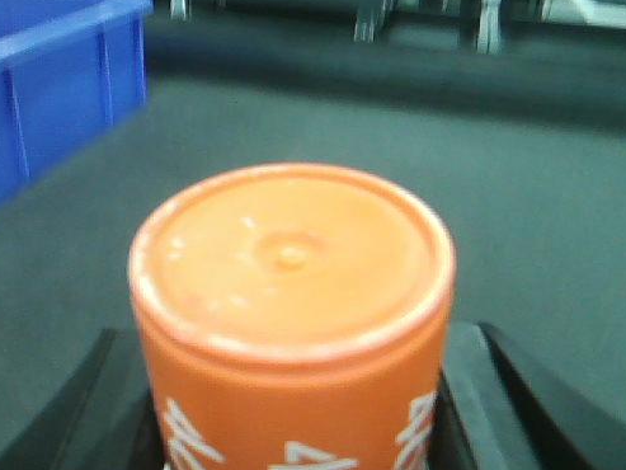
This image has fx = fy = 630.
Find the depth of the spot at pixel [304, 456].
Roughly 8.1 centimeters.

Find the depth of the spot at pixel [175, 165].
Roughly 79.6 centimeters.

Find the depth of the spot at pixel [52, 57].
Roughly 71.2 centimeters.

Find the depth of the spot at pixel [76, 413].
Roughly 8.6 centimeters.

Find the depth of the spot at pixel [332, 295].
Roughly 8.1 centimeters.

